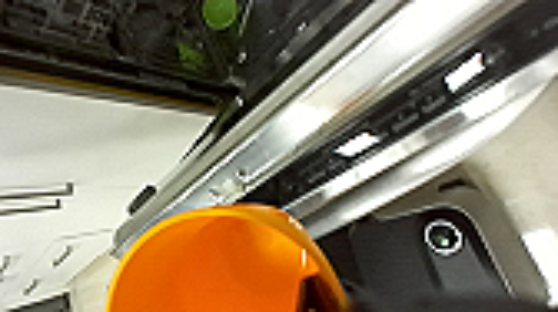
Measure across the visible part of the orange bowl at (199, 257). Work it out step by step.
Physical size: about 8.4 cm
Opposite edges: (124, 257), (323, 257)
Apparent size = 323 - 124 = 199 px
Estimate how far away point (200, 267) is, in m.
0.158
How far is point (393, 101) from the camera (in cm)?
23.2
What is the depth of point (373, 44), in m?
0.207
